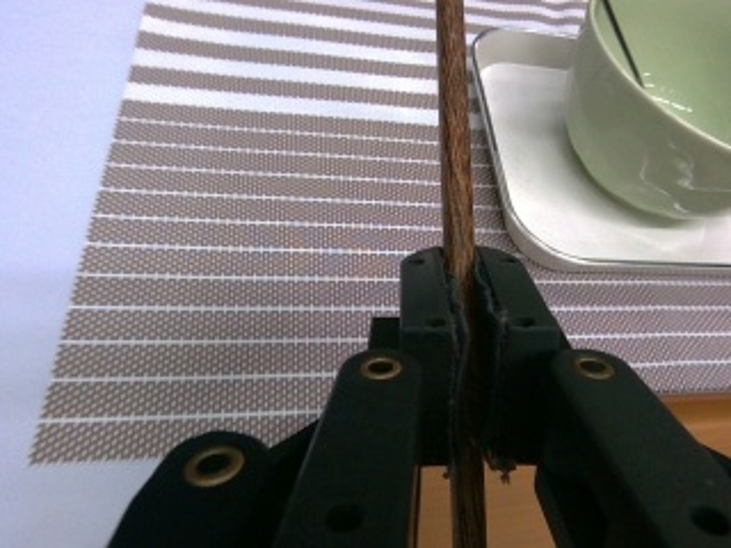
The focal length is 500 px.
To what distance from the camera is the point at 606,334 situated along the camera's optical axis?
0.192 m

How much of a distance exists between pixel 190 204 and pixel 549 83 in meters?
0.202

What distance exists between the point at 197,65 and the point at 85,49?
48mm

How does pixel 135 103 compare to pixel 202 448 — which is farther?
pixel 135 103

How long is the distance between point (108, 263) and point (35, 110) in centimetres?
8.2

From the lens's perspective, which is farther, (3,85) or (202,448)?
(3,85)

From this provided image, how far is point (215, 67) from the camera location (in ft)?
0.785

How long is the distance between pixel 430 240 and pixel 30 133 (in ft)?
0.538

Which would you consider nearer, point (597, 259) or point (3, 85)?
point (597, 259)

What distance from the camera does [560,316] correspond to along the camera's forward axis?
194mm

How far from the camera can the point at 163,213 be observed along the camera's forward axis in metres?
0.195

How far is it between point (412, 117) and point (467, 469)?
19.3cm

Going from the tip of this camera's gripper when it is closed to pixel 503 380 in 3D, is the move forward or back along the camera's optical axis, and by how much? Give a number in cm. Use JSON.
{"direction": "back", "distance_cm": 3.2}

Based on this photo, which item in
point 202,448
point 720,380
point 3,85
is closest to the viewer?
point 202,448

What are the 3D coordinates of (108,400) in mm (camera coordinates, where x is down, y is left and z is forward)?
(39, 78, 159)

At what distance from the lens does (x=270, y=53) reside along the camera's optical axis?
25.1 centimetres

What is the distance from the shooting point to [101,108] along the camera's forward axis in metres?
0.217

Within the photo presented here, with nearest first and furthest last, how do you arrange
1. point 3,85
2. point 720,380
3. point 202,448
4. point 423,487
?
1. point 202,448
2. point 423,487
3. point 720,380
4. point 3,85

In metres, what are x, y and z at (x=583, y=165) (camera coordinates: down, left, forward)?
(-0.054, -0.109, 0.238)

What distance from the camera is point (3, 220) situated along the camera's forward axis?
0.185 m

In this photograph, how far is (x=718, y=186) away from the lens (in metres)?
0.174

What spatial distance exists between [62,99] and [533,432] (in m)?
0.228

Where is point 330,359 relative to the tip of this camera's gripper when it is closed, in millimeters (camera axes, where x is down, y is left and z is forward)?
(23, 33, 63)

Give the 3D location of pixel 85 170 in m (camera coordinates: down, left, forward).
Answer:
(-0.040, 0.108, 0.200)

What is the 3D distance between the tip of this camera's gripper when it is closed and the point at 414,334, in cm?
3.5

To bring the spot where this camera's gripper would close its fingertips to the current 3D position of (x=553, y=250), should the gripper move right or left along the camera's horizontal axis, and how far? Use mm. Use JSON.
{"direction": "right", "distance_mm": 55}

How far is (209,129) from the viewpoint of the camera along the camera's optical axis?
22.0 cm
